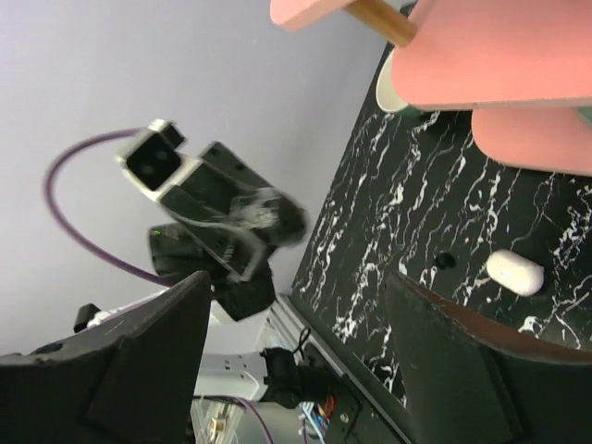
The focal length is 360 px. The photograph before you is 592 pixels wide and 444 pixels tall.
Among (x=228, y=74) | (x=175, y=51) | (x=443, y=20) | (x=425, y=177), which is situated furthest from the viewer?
(x=228, y=74)

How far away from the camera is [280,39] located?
2.537 feet

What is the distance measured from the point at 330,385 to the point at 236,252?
0.470 meters

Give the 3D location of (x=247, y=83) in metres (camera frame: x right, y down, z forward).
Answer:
(-0.112, -0.304, 0.773)

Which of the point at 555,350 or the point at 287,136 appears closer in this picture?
the point at 555,350

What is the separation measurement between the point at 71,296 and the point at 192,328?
2.572 ft

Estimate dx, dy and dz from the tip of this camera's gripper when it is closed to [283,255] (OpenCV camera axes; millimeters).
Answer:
(-38, 54, 748)

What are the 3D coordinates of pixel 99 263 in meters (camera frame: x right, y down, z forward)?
(-0.423, 0.079, 0.759)

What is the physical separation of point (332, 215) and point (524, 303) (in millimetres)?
462

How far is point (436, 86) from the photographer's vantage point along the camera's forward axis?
36.6 centimetres

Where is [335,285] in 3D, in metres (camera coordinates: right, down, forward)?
(0.073, 0.123, 0.749)

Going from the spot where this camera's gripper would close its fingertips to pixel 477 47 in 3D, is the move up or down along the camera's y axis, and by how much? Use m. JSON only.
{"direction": "up", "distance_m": 0.184}

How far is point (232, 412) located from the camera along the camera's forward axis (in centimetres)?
98.2

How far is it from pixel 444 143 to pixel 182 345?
22.96 inches

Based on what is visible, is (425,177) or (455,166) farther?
(425,177)

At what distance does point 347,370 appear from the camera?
0.649 meters

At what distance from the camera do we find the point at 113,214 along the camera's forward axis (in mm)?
743

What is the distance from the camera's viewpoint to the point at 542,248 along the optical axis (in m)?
0.421

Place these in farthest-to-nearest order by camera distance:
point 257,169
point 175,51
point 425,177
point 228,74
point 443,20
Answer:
point 257,169 > point 228,74 > point 175,51 > point 425,177 > point 443,20

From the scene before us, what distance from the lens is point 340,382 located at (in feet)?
2.098

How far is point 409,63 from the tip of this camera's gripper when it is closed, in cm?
35.8

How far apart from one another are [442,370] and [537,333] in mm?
399

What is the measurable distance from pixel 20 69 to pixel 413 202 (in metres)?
0.719

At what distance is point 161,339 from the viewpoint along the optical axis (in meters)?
0.095

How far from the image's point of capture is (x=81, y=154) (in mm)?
692

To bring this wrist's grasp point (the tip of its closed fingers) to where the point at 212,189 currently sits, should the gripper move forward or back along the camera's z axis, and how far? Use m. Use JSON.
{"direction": "forward", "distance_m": 0.142}

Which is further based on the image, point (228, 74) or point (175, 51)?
point (228, 74)
